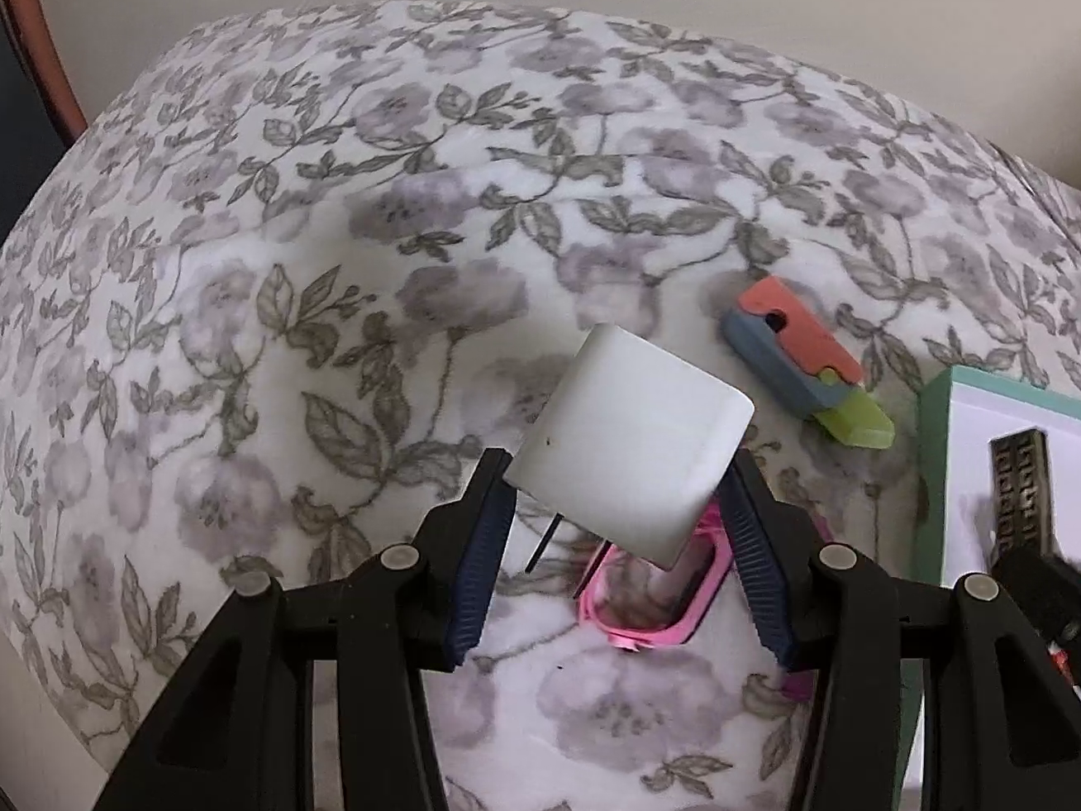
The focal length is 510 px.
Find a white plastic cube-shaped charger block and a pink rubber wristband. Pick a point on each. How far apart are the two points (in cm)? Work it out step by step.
White plastic cube-shaped charger block: pixel (639, 432), depth ≈ 10.5 cm
Pink rubber wristband: pixel (657, 599), depth ≈ 18.7 cm
Difference across the image ≈ 8.9 cm
Depth difference = 18.7 - 10.5 = 8.2 cm
Total distance = √(difference across the image² + depth difference²) = √(8.9² + 8.2²) = 12.1 cm
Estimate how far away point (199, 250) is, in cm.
25.3
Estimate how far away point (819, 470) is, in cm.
21.9
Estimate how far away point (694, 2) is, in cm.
40.0
